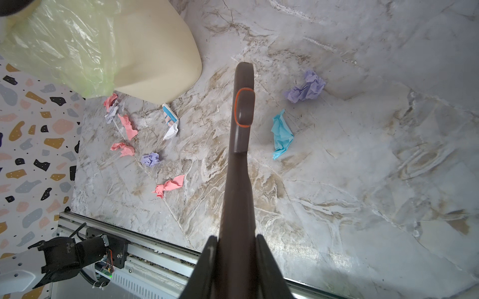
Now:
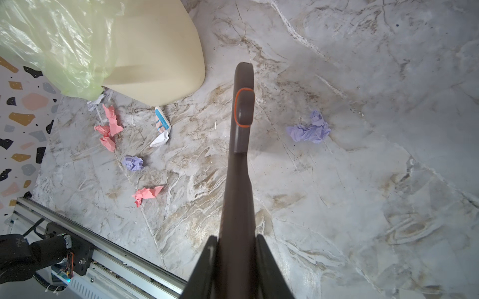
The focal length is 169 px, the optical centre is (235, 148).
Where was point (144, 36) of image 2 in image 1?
[141, 32]
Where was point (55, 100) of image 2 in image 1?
[78, 123]
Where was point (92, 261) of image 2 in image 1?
[128, 255]
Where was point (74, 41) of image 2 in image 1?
[86, 42]
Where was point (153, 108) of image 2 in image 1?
[161, 106]
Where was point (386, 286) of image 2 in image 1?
[406, 221]
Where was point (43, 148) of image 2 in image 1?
[74, 166]
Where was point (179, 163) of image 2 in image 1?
[191, 150]
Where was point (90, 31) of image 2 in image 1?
[97, 31]
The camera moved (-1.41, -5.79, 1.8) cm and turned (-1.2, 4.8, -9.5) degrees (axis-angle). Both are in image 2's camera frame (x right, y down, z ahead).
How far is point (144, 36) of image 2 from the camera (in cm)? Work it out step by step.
Same point in image 1: (141, 32)
Lens distortion: small, but non-square pixels can throw off triangulation
Estimated depth ~ 23.8 cm
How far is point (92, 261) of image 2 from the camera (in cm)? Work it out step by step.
Same point in image 1: (128, 255)
Lens distortion: small, but non-square pixels can throw off triangulation
Estimated depth ~ 43.0 cm
